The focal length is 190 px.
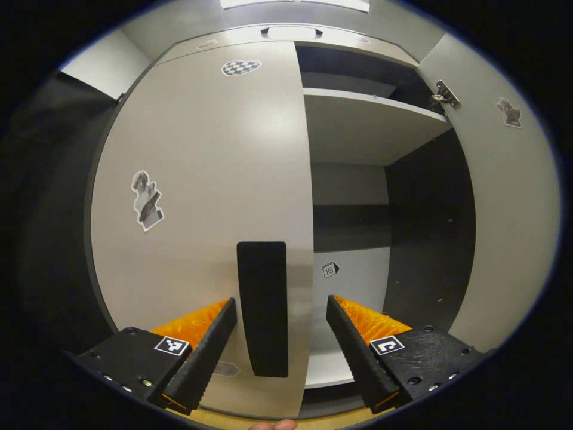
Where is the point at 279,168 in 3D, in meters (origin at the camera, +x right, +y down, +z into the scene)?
(-0.006, -0.042, 0.147)

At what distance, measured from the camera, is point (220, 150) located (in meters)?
0.15

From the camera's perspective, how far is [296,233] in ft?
0.47

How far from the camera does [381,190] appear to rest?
1.435 feet

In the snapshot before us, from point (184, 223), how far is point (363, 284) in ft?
1.51

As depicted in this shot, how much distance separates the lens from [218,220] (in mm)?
142

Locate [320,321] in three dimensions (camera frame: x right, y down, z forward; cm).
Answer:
(9.4, 32.9, 43.9)

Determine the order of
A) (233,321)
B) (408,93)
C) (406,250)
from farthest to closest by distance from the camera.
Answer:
(406,250), (408,93), (233,321)

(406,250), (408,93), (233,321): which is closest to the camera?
(233,321)

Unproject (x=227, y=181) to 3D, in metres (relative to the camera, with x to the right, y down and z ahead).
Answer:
(-0.047, -0.030, 0.145)

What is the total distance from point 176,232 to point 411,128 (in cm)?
34.1

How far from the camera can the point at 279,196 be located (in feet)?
0.47

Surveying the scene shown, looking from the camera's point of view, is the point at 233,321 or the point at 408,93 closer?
the point at 233,321

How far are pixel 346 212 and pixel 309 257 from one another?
12.97 inches

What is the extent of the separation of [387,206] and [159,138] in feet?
1.60

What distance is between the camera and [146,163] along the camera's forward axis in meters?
0.14

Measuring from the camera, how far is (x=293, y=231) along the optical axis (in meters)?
0.14

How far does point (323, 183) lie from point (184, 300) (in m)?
0.39

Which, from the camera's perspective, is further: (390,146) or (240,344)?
(390,146)

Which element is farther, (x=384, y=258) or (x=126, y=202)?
(x=384, y=258)

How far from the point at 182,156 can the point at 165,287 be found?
0.14m

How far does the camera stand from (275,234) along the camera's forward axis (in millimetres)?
142

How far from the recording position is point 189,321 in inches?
3.73
